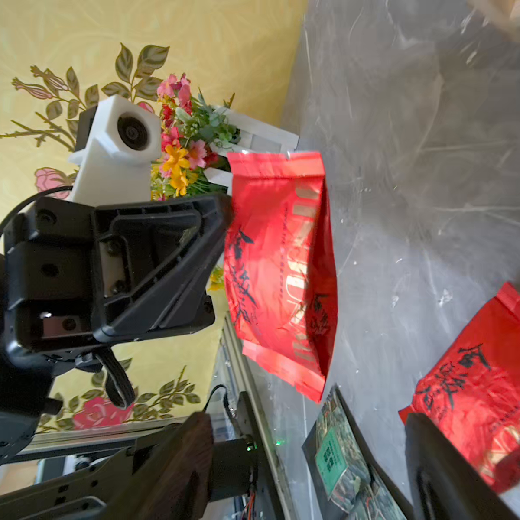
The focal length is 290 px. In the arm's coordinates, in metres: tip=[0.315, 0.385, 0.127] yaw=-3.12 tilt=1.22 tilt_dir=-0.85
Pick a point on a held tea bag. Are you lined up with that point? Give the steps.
Held tea bag: at (278, 270)
Spot straight below the gripper: (480, 412)
Gap right in the image ≈ -0.013 m
Gap up in the image ≈ 0.053 m
Image right, in the arm's axes = (cos(yaw), sin(yaw)) = (cos(-3.12), sin(-3.12)) = (-1.000, -0.022)
Image up, in the arm's axes = (-sin(yaw), cos(yaw)) = (0.022, -1.000)
Move = gap right · image right + gap up · image up = -0.013 · (-1.000, -0.022) + 0.053 · (0.022, -1.000) = (0.014, -0.053) m
Target = tip + move = (0.315, 0.385) + (0.014, -0.053) = (0.329, 0.332) m
Distance to move = √(0.014² + (-0.053)²) = 0.055 m
Lined up (within 0.02 m)? 0.055 ≥ 0.02, so no
